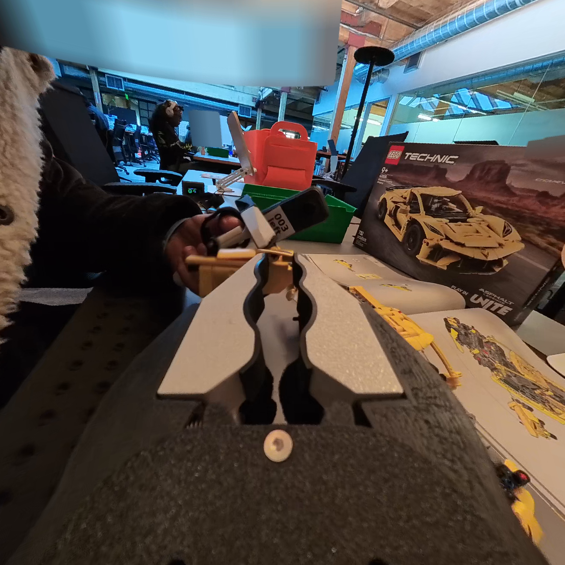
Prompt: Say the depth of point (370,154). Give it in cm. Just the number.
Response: 143.2

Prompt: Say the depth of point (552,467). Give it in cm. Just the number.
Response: 19.8

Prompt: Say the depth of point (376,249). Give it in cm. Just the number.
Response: 60.7

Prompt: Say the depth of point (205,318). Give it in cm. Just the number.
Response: 8.8

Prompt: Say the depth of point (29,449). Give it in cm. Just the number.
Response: 13.5

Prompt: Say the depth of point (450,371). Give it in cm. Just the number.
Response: 21.2

